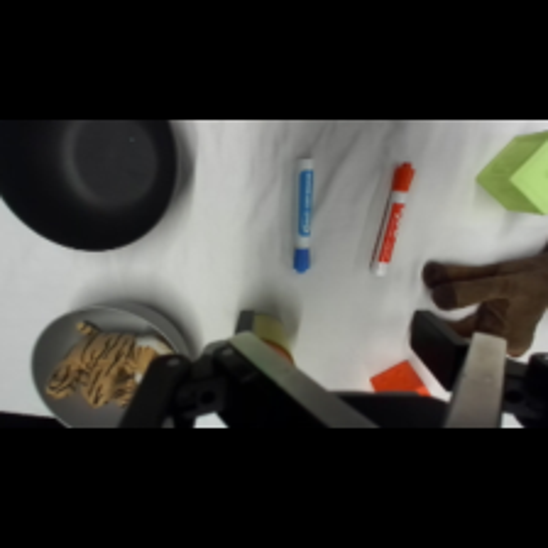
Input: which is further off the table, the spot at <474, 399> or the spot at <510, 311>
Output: The spot at <474, 399>.
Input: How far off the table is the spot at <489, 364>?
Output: 25.3cm.
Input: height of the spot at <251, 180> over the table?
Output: 0.0cm.
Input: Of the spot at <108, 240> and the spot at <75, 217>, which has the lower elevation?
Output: The spot at <75, 217>.
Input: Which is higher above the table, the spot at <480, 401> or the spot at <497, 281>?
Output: The spot at <480, 401>.
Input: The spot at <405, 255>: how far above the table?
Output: 0.0cm.
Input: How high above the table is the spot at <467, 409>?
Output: 27.1cm.
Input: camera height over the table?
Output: 33.5cm.
